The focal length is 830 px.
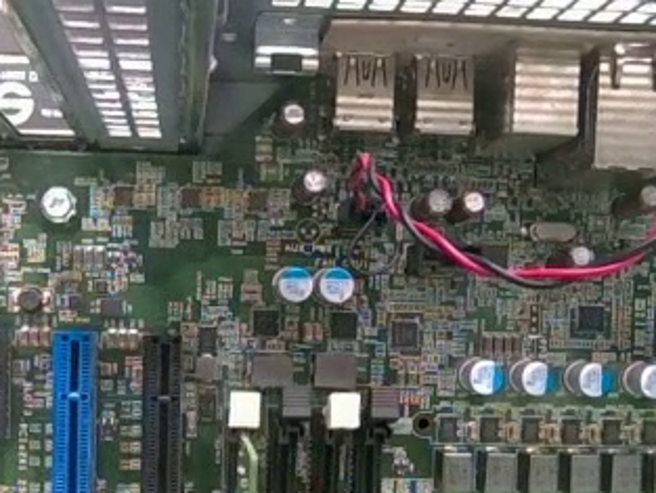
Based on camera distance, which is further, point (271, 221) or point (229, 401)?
point (271, 221)

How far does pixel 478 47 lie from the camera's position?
18.2 centimetres

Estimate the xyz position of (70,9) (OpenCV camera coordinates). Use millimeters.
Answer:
(-33, -30, 106)

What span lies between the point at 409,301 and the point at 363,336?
0.046 ft

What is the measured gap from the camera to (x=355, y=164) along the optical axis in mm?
200

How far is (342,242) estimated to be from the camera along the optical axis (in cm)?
20.1

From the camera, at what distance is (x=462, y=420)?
20.2 centimetres

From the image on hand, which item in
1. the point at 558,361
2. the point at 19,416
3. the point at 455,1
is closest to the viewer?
the point at 455,1

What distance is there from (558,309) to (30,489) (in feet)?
0.44

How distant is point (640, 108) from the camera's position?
0.18 meters

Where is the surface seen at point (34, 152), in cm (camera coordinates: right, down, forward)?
(-6.9, -2.2, 19.0)

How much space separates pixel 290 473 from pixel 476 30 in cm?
10.4

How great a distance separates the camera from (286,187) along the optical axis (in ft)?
0.66

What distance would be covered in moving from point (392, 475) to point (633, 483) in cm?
5.8

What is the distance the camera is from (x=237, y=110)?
0.645 ft

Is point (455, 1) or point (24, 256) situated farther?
point (24, 256)

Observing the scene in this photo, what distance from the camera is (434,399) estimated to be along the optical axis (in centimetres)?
20.2

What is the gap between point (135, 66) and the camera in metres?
0.13

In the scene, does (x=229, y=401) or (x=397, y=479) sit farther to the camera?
(x=397, y=479)

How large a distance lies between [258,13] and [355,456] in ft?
0.33

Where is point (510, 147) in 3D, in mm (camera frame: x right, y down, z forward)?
(40, -22, 197)

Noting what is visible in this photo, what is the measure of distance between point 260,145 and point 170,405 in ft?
0.21

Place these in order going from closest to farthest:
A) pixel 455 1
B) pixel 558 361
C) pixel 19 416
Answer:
pixel 455 1 < pixel 19 416 < pixel 558 361
